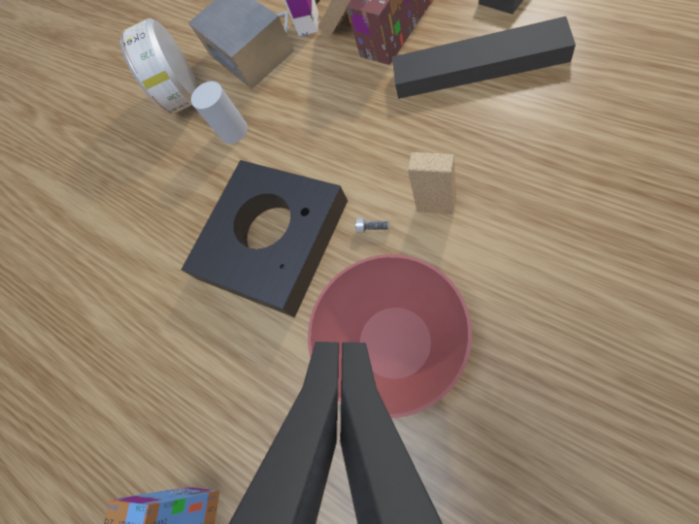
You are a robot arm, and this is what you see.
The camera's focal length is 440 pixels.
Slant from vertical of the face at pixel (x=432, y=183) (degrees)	0
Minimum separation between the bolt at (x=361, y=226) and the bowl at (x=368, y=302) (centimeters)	5
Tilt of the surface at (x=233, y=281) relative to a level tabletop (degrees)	0
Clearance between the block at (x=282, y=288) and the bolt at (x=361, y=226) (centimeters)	2
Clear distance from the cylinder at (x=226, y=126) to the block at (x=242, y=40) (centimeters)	4
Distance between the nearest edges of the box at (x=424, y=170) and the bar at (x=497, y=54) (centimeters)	11
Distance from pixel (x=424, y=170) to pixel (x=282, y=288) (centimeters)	14
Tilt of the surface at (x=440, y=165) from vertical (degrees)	89
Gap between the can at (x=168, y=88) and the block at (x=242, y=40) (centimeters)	2
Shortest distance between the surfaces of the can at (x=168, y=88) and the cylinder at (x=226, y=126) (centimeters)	3
